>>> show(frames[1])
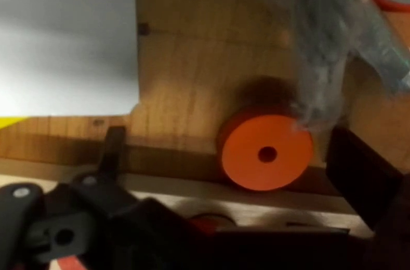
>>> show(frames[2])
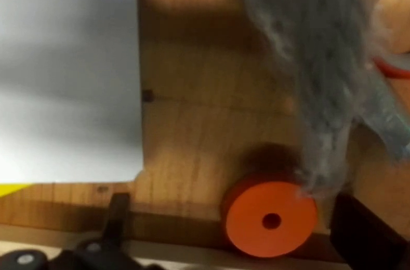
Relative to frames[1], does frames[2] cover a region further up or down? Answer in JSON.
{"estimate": "up"}
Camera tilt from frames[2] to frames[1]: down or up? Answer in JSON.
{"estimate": "down"}
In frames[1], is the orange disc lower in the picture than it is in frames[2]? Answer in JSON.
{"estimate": "no"}
